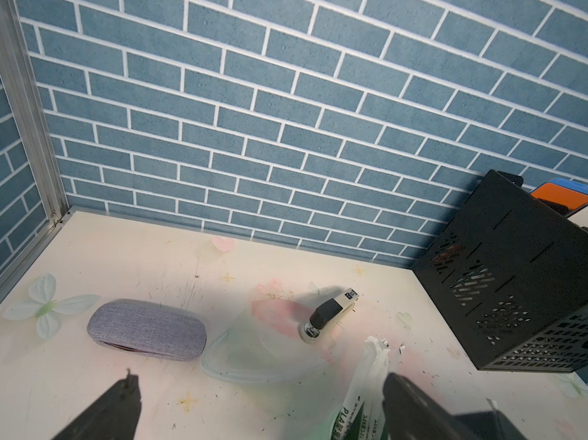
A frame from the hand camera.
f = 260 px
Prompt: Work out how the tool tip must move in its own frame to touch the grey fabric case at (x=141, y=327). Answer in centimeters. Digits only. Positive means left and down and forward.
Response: (16.6, 18.5, 20.7)

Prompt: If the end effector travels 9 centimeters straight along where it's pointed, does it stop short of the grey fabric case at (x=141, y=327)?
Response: yes

